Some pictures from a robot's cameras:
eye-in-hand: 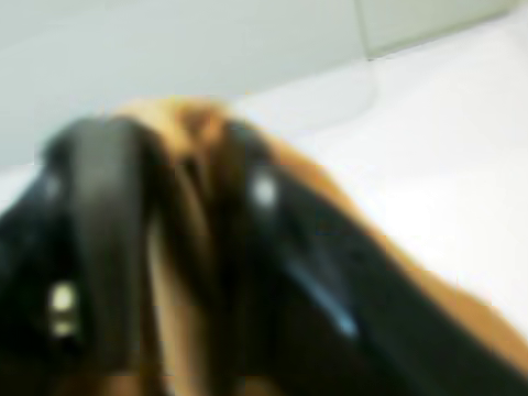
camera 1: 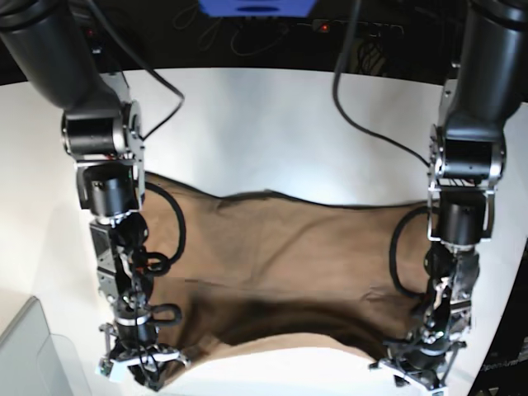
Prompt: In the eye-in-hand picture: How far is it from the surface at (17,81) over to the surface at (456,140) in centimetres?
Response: 31.0

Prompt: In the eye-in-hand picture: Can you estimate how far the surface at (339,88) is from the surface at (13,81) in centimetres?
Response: 24.2

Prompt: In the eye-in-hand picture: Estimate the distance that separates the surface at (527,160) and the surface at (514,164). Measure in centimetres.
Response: 0.7

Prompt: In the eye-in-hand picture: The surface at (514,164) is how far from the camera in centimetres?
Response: 35.6

